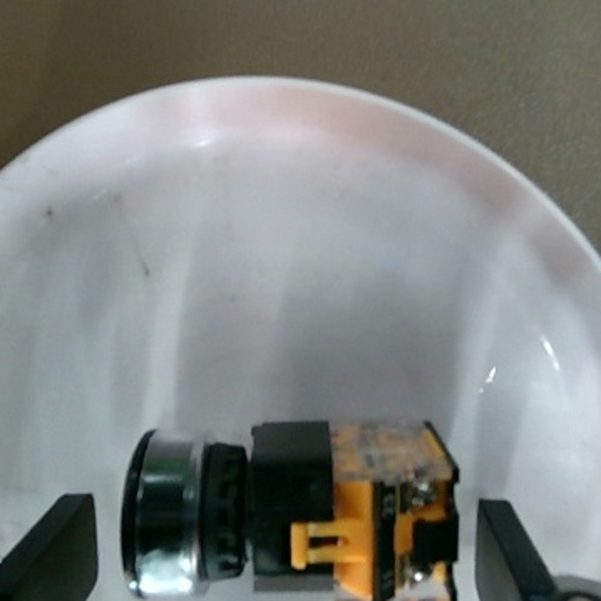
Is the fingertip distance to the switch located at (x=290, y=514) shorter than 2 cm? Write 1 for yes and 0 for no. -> 0
